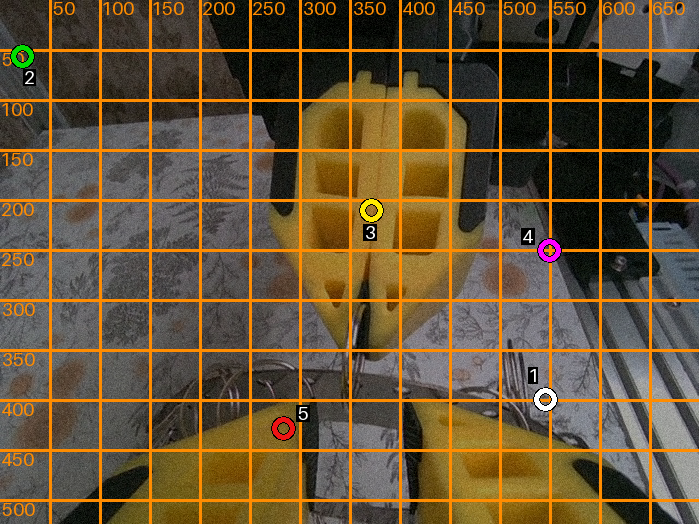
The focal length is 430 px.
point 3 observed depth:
9.9 centimeters
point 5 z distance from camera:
7.6 centimeters
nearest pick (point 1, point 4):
Point 1
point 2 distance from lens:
64.9 centimeters
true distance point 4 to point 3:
35.7 centimeters
